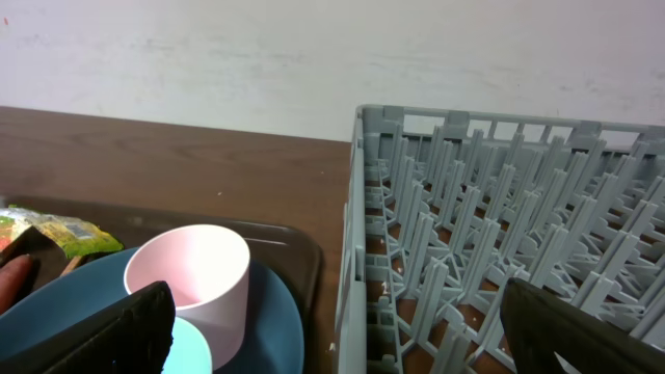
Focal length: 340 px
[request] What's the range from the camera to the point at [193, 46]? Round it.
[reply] The z-distance from the camera to the point at [193, 46] is 57cm.
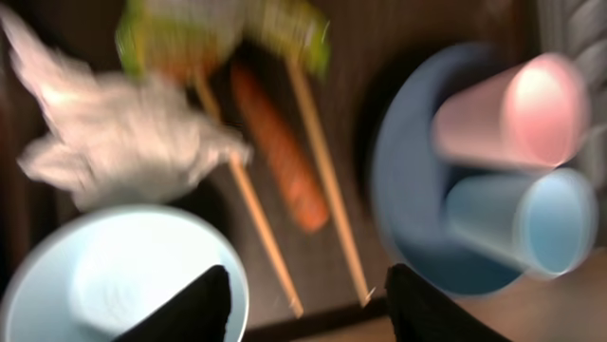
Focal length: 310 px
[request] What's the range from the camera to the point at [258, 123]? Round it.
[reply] The z-distance from the camera to the point at [258, 123] is 22cm.
